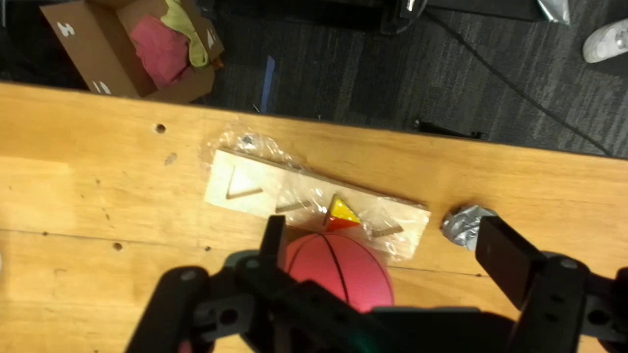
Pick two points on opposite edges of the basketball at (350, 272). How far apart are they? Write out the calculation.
Physical span ≈ 9.3 cm
Opposite edges: (291, 243), (392, 293)
Span in the image = √((392 − 291)² + (293 − 243)²) = 113 px
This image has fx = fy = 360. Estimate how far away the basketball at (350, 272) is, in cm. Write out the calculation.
Distance from the camera = focal length × physical span ÷ span in the image = 360 × 9.3 ÷ 113 = 29.6 cm
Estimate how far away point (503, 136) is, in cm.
129.8
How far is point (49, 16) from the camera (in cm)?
87.7
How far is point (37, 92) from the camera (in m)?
0.318
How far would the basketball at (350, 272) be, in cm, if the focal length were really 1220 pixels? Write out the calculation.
Distance from the camera = focal length × physical span ÷ span in the image = 1220 × 9.3 ÷ 113 = 100.4 cm
